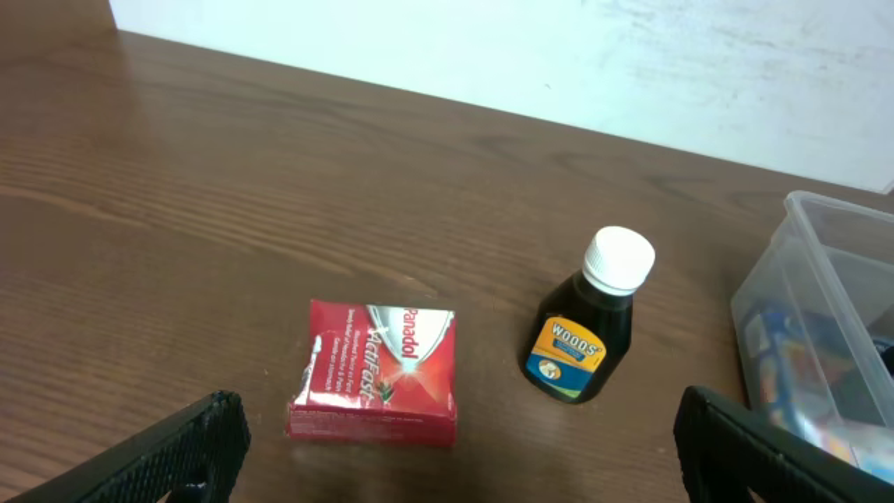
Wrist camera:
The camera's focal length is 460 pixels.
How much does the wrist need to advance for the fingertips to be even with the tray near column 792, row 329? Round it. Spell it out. sixteen centimetres
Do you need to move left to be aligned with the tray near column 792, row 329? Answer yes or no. no
